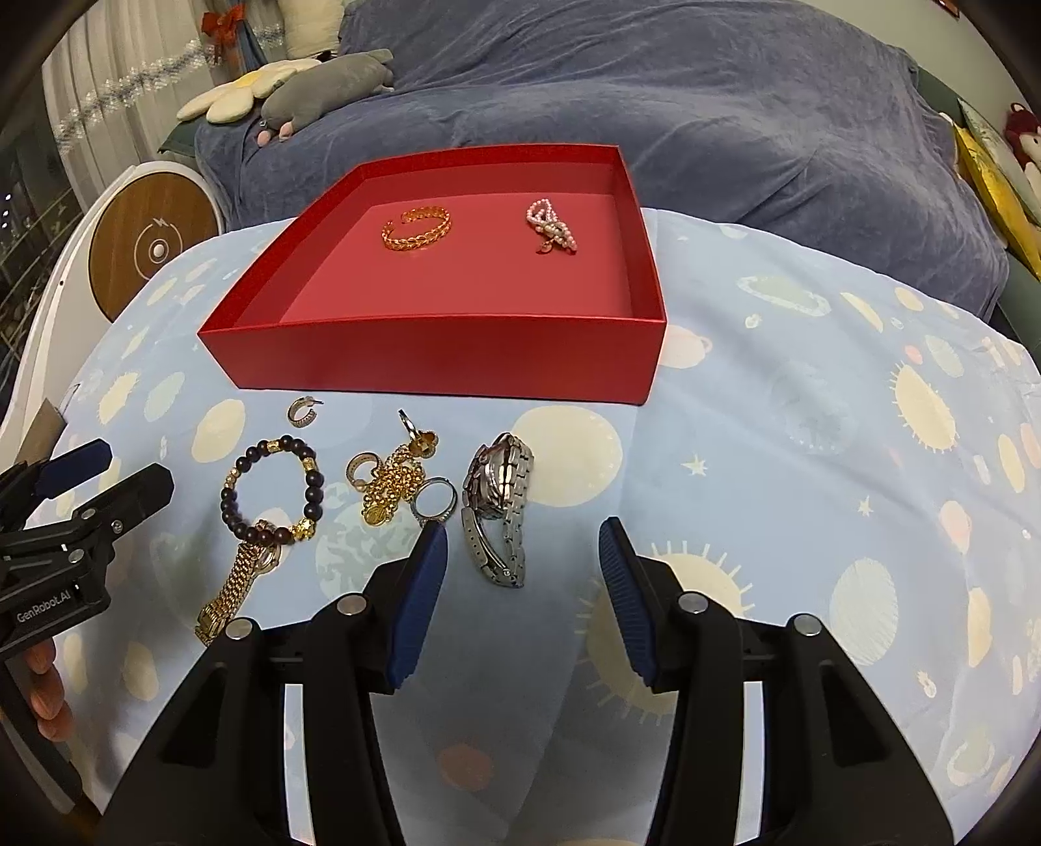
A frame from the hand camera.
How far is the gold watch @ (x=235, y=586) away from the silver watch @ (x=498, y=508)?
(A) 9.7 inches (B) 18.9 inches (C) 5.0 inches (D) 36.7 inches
C
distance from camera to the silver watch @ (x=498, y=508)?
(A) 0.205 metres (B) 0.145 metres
B
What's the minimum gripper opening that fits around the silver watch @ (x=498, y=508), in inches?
0.9 inches
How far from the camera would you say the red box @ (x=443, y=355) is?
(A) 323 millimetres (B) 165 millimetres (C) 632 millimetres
B
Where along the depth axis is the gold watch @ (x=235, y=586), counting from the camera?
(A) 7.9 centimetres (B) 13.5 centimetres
B
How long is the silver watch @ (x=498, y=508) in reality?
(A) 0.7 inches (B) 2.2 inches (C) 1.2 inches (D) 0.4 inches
B
